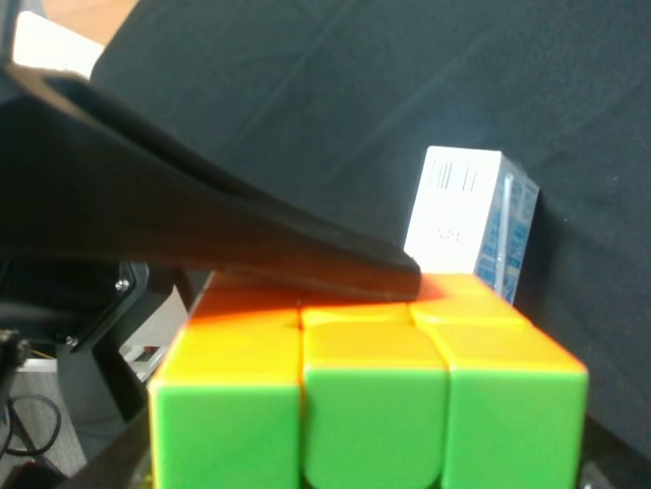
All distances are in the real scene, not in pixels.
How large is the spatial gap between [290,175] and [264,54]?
0.11 meters

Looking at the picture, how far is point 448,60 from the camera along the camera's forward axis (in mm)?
392

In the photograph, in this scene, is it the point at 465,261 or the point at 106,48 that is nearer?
the point at 465,261

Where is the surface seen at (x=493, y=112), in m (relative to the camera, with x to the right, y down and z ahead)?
(0.098, -0.079, 0.369)

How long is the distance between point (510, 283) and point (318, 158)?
6.73 inches

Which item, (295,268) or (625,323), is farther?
(625,323)

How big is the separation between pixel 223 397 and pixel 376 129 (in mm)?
357

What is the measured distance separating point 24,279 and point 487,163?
32.5 cm

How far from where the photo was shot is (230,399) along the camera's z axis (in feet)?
0.24

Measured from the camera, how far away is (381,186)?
405 mm

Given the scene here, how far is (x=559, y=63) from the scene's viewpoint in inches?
13.82

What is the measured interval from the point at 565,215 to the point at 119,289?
1.060 feet

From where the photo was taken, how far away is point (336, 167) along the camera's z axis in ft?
1.41

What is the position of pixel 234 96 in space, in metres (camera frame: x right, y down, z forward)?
(-0.075, -0.120, 0.500)

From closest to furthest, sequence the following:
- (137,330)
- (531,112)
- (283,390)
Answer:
(283,390), (531,112), (137,330)

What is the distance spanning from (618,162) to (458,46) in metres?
0.12

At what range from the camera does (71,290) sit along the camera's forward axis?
46.0 cm

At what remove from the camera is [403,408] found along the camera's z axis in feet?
0.25

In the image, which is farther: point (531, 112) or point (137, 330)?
point (137, 330)

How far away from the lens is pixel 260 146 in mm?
474

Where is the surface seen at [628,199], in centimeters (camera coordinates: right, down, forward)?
(15.3, -2.4, 31.8)

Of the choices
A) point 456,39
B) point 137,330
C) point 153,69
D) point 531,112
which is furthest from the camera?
point 153,69

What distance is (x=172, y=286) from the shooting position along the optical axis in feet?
1.61
